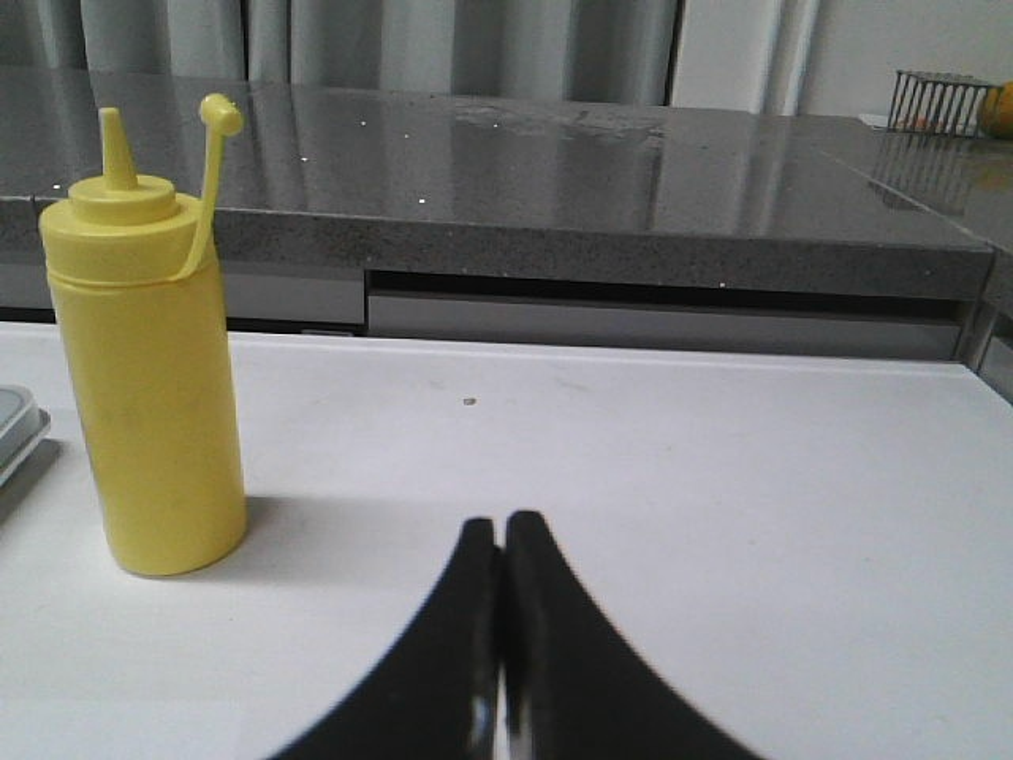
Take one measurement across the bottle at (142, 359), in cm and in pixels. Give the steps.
Actual size: about 17.7 cm
Edges: (140, 174), (145, 574)
Size in the image = sqrt((145 - 140)^2 + (574 - 174)^2) = 400 px
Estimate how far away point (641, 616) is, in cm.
35.4
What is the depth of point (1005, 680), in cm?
33.2
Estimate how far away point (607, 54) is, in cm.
109.8
